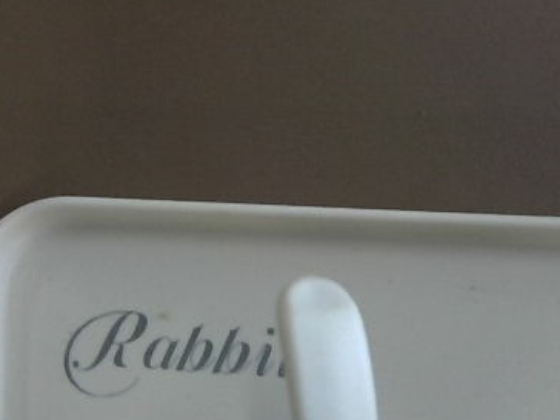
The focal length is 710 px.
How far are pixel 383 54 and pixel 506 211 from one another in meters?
0.060

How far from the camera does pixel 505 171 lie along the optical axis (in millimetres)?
213

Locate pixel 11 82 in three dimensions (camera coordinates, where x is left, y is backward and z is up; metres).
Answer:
(0.086, -0.227, 0.041)

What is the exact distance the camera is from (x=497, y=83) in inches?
8.35

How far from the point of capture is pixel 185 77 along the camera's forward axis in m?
0.222

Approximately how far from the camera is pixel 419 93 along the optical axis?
0.214 m

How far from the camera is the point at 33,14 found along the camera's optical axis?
0.741ft

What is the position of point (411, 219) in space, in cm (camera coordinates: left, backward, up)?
(-3.9, -20.9, -0.3)

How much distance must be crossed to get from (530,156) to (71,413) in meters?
0.162

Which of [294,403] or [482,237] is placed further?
[482,237]

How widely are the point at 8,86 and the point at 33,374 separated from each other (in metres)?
0.092

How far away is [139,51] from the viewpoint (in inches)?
8.77

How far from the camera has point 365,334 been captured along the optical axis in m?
0.211

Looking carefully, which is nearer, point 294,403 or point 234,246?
point 294,403

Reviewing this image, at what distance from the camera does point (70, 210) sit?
8.52 inches

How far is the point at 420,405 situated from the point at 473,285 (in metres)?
0.039

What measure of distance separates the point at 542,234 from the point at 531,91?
43 millimetres

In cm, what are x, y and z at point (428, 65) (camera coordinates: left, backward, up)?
(-4.5, -21.4, 4.4)

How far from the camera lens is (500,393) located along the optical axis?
214mm

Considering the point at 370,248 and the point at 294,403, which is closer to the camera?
the point at 294,403

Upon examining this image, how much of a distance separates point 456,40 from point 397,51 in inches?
0.70
